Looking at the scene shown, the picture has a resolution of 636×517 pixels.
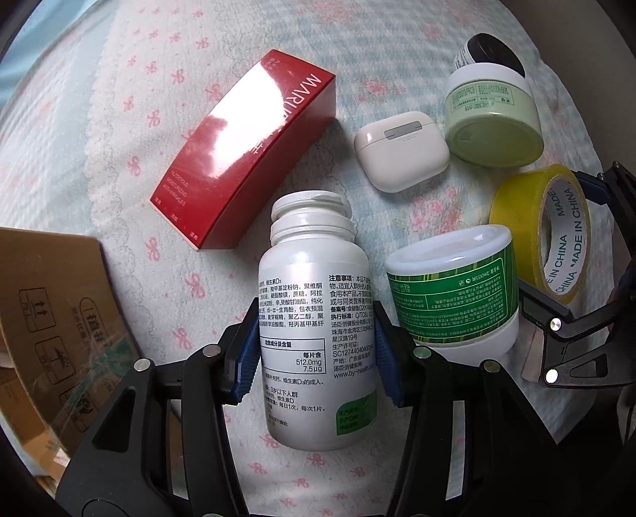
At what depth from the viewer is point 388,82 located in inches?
6.13

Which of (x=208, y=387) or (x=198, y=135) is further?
(x=198, y=135)

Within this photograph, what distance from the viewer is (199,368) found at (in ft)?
0.226

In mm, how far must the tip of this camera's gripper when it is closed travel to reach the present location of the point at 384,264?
51

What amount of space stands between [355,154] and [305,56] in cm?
9.9

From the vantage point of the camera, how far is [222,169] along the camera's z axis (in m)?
0.098

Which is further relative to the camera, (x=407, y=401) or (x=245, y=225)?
(x=245, y=225)

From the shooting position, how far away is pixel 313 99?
101mm

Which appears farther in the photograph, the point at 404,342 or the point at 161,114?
the point at 161,114

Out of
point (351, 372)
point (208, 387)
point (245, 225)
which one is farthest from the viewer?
point (245, 225)

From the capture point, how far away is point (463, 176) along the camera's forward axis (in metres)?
0.158

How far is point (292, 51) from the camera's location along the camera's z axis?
5.91 inches

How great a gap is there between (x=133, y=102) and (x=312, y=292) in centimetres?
22.0

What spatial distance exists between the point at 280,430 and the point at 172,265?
117 mm

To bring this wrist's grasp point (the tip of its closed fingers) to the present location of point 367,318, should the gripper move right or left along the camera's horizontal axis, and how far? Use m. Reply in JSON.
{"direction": "right", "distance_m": 0.021}

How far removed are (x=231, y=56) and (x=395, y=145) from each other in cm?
15.4

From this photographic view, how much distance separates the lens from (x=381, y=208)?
151 mm

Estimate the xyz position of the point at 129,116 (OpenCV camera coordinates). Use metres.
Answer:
(-0.160, -0.113, 0.136)

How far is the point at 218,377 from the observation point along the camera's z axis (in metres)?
0.072

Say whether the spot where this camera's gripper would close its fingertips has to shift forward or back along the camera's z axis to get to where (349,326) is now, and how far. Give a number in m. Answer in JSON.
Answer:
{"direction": "back", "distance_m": 0.039}

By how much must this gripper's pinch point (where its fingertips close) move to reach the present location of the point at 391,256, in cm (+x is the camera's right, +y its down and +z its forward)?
(4.5, -3.0, 1.4)

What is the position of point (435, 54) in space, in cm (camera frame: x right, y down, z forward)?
(11.6, -19.3, 16.2)

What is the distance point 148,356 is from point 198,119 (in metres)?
0.176

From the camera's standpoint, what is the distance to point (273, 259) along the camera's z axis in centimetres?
9.9

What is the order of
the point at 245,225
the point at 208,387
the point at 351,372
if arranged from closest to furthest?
the point at 208,387, the point at 351,372, the point at 245,225

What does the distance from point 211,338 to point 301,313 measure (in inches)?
3.41

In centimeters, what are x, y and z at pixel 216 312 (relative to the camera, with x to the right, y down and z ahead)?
(-6.4, 3.9, 14.0)
